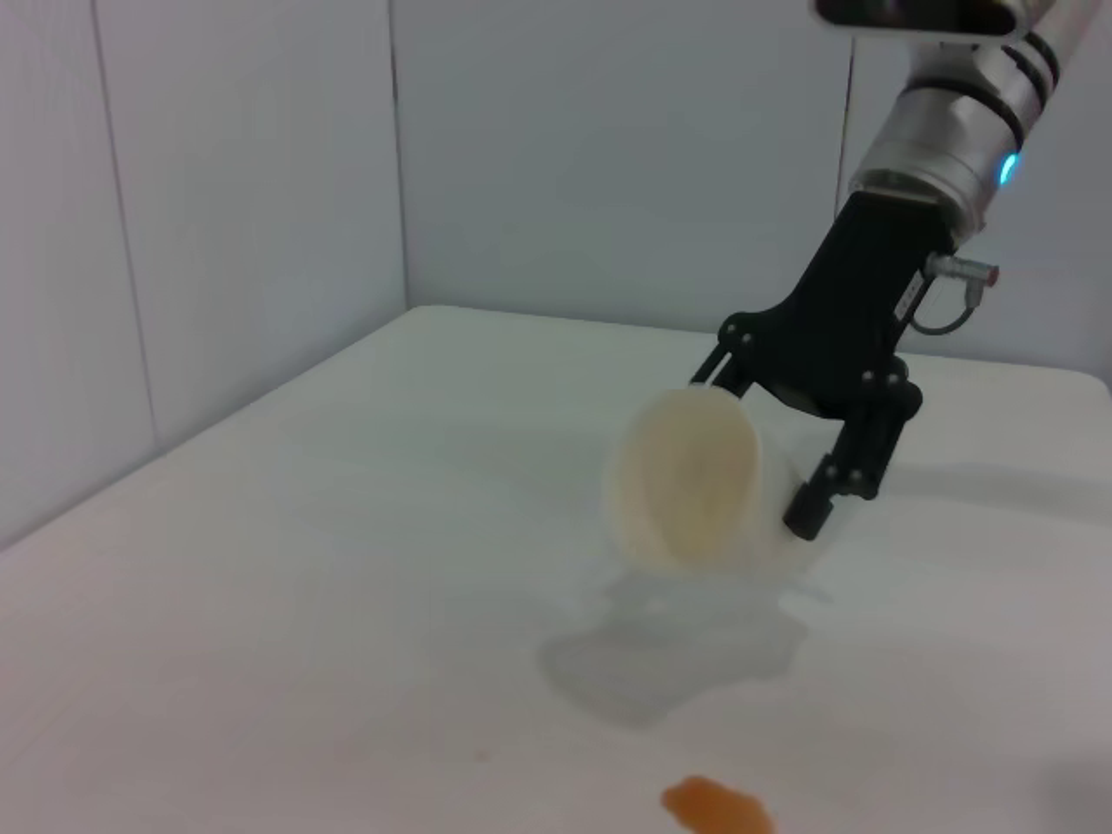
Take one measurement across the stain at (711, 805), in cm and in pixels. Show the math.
Real size ~ 3.6 cm
Edges: (662, 805), (761, 805)
Apparent size = 761 - 662 = 99 px
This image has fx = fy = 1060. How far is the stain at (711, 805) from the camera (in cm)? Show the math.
Distance from the camera = focal length * real size / apparent size = 1060 * 3.6 / 99 = 38.5 cm
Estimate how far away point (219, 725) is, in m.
0.426
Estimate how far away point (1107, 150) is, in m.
0.774
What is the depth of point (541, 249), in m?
0.921
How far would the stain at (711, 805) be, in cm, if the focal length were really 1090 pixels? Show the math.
Distance from the camera = focal length * real size / apparent size = 1090 * 3.6 / 99 = 39.6 cm
